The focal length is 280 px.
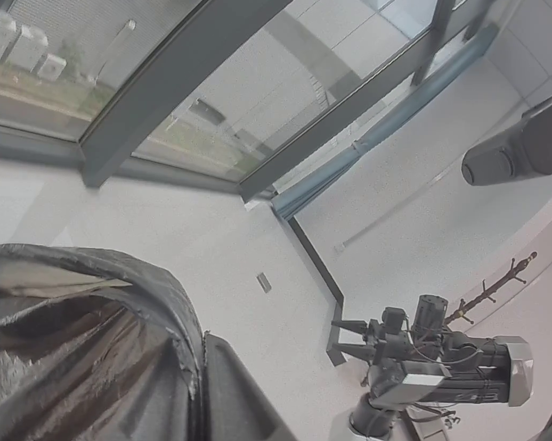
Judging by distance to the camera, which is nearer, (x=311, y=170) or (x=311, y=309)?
(x=311, y=309)

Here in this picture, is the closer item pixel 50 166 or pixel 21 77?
pixel 21 77

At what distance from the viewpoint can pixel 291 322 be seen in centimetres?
163.1

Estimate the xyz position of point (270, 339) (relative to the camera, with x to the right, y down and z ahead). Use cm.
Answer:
(-0.7, 57.0, 131.1)

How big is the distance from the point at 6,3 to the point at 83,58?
0.256m

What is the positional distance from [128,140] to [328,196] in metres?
2.376

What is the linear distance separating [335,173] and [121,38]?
7.676 feet

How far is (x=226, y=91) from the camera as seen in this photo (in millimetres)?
1068

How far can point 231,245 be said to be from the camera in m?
1.502

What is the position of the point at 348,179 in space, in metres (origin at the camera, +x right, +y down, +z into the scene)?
(0.726, -0.394, 2.819)

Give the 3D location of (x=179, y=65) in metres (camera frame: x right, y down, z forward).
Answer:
(-0.250, -0.437, 0.671)

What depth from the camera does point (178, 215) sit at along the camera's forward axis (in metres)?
1.195

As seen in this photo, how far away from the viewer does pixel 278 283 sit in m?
1.795

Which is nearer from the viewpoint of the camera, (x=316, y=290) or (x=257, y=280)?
(x=257, y=280)

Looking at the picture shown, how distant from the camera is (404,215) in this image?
2.671m

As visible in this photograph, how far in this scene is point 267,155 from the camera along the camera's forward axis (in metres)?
1.973

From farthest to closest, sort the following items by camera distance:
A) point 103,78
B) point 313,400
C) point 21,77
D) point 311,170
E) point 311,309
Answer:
point 311,170
point 311,309
point 313,400
point 103,78
point 21,77

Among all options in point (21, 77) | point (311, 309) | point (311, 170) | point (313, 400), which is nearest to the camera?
point (21, 77)

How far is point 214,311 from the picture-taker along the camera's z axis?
3.437 ft

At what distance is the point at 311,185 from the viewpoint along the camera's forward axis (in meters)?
2.752

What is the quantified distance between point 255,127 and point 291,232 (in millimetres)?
1526

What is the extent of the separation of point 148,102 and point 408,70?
69.34 inches

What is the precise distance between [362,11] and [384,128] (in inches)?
57.03
